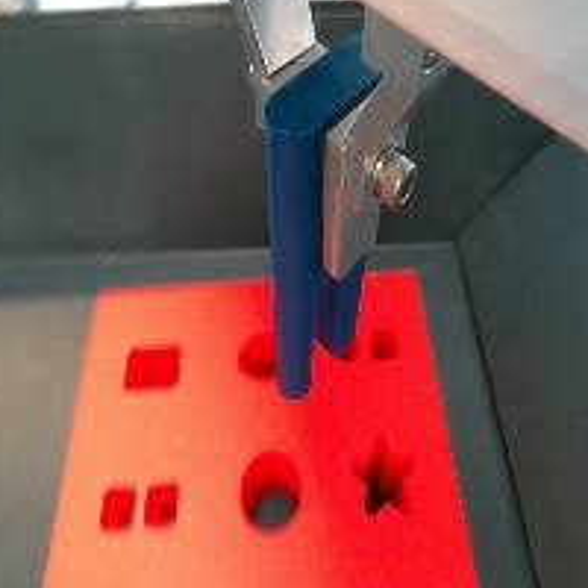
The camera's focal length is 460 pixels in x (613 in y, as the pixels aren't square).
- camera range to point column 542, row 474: 11.6 inches.
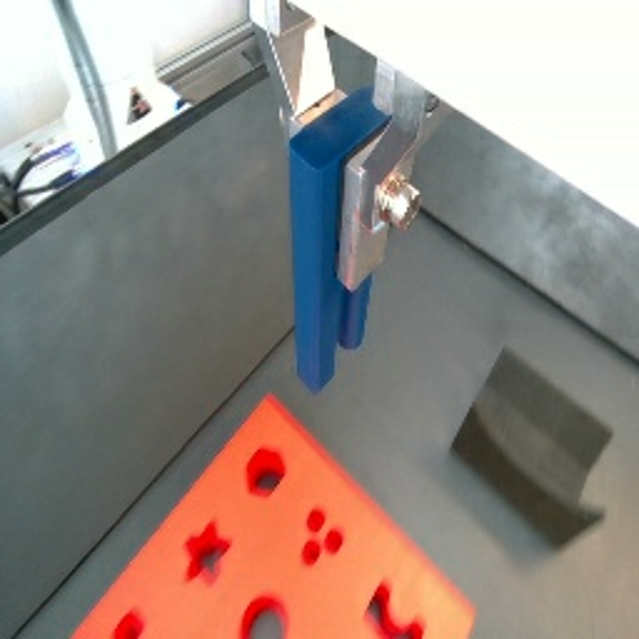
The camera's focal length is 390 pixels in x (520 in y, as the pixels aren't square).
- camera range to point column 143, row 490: 15.6 inches.
